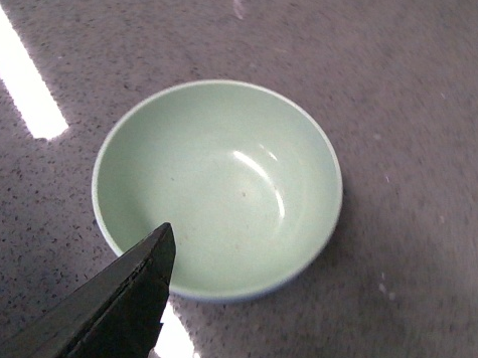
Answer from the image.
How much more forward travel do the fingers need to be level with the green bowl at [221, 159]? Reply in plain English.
The forward offset of the green bowl at [221, 159] from the gripper's fingertips along the tool axis is 16.3 cm.
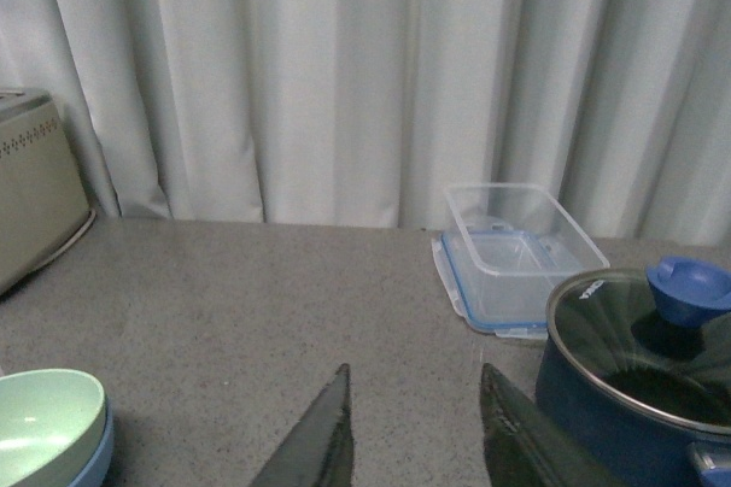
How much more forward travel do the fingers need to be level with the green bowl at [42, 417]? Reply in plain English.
The forward offset of the green bowl at [42, 417] from the gripper's fingertips along the tool axis is 17.6 cm.
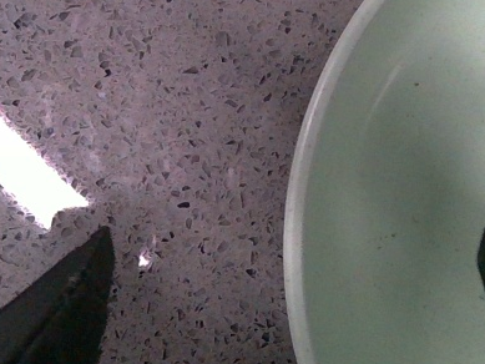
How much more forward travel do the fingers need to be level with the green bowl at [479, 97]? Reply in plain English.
The forward offset of the green bowl at [479, 97] from the gripper's fingertips along the tool axis is 4.3 cm.
